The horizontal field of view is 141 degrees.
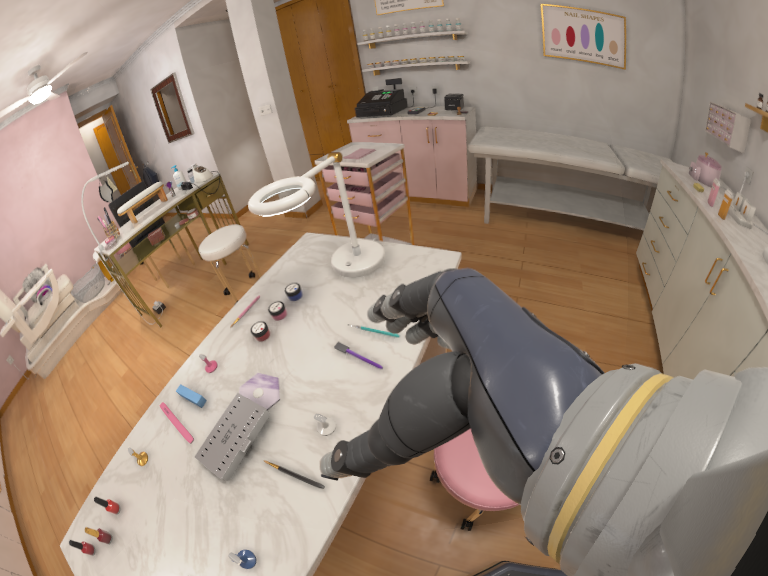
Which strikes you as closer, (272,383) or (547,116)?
(272,383)

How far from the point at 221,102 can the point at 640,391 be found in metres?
3.799

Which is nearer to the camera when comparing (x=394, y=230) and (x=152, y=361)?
(x=152, y=361)

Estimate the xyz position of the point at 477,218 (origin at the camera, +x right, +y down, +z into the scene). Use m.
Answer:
(0.804, -0.598, 2.550)

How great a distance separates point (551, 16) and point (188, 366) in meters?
3.164

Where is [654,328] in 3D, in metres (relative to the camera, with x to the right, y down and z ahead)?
(1.681, 0.252, 1.407)

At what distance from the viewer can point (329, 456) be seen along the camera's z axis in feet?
0.474

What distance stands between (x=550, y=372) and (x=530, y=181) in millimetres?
2964

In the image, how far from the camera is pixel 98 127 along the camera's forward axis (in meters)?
3.328

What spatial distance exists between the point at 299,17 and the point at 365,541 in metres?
4.159

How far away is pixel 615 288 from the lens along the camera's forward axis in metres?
1.710

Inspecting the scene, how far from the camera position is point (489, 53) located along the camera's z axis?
2.026 meters

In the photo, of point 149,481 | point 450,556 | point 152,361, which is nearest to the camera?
point 149,481

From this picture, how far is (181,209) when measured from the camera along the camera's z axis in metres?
2.365

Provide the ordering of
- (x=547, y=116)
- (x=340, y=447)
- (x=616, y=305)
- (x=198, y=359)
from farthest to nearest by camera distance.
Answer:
(x=547, y=116) > (x=616, y=305) > (x=198, y=359) > (x=340, y=447)

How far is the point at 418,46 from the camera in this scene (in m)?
2.215

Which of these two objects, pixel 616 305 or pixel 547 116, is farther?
pixel 547 116

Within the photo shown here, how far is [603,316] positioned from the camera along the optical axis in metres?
1.567

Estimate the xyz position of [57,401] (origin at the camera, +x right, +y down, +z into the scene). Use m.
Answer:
(-2.910, 1.012, 1.524)

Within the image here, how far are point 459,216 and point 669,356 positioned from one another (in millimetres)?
1977

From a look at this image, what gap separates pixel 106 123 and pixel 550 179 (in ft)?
19.147

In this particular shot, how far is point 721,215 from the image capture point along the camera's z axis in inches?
30.06

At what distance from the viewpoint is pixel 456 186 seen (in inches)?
100.57
